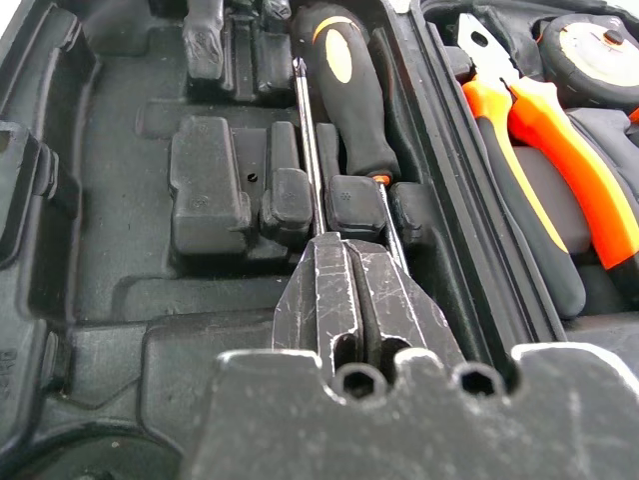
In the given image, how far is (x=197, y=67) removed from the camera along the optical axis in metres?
0.146

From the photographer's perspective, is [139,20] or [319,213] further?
[139,20]

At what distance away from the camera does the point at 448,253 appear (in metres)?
0.119

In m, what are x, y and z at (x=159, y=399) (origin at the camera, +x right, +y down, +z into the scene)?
(-0.035, 0.036, 0.087)

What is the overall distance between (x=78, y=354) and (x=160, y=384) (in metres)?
0.024

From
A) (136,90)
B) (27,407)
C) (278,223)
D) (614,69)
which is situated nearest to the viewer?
(27,407)

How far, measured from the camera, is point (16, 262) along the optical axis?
0.095 metres

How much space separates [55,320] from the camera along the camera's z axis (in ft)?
0.321

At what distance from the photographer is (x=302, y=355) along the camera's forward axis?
0.052 m

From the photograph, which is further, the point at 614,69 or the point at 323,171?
the point at 614,69

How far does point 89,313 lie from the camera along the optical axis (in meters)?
0.107

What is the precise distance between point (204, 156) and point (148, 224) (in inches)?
1.09

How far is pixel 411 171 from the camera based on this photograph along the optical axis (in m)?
0.134

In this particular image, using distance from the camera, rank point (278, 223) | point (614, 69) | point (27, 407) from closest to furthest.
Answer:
1. point (27, 407)
2. point (278, 223)
3. point (614, 69)

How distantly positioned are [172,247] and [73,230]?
3.3 centimetres

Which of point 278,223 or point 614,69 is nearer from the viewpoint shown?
point 278,223

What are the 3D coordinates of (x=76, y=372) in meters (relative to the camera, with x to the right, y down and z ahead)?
(-0.057, 0.033, 0.093)

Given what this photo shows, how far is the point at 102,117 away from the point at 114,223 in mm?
45

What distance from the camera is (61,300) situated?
0.104 m

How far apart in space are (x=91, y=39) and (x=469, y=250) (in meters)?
0.160

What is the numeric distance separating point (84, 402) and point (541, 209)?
0.138 metres

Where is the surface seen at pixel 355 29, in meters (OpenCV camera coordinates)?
(0.016, -0.083, 0.160)

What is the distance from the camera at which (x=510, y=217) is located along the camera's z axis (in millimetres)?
122
